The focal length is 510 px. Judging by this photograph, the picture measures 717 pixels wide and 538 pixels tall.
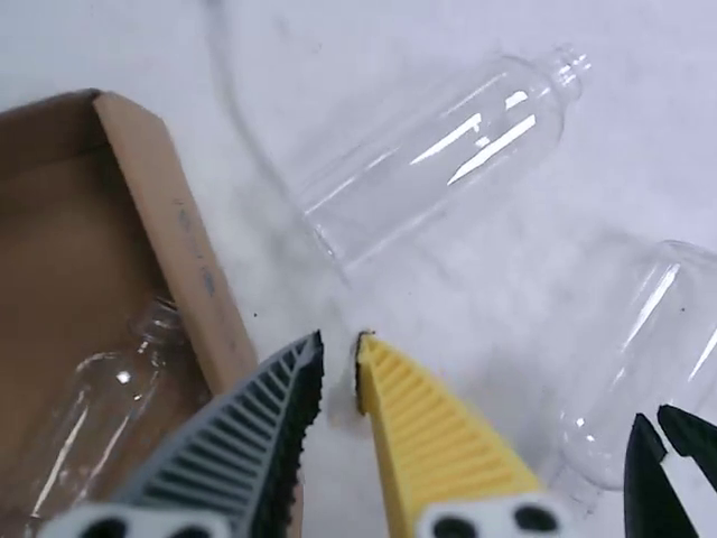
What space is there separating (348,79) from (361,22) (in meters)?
0.017

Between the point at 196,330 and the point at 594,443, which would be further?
the point at 594,443

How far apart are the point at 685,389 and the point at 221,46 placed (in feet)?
0.695

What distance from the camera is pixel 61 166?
0.165 meters

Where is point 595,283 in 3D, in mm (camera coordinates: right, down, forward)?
(90, 7, 185)

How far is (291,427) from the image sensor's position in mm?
102

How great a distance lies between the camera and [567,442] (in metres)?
0.201

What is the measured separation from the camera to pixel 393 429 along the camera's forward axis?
0.103 meters

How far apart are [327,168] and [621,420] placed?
15.1 centimetres

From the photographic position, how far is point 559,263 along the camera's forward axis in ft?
0.597

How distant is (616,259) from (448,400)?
0.360ft

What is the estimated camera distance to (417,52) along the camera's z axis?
0.160 m

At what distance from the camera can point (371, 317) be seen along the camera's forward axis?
0.592 ft

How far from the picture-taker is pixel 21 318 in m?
0.175

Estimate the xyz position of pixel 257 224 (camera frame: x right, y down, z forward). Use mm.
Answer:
(-30, -13, 169)

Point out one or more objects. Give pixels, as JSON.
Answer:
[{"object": "uncapped clear bottle", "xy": [447, 139]}, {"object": "box wall", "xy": [167, 225]}]
